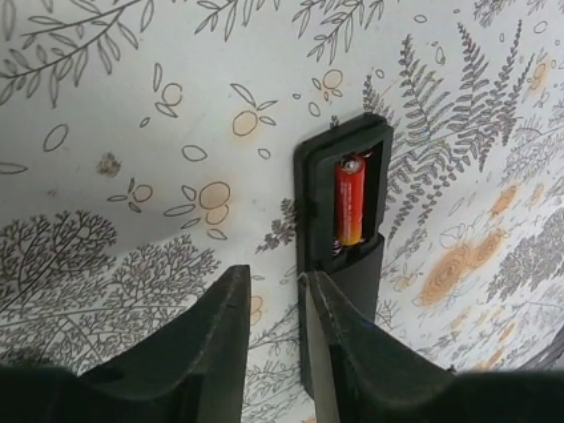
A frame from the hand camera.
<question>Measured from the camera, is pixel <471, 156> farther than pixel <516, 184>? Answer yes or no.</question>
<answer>No.</answer>
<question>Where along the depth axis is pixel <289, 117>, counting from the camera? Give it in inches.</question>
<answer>6.4</answer>
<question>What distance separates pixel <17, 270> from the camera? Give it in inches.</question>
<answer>5.2</answer>
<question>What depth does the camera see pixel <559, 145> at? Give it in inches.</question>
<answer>12.5</answer>
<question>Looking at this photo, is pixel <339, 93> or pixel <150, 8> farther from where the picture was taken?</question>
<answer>pixel <339, 93></answer>
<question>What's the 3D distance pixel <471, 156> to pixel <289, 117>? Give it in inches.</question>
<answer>5.0</answer>
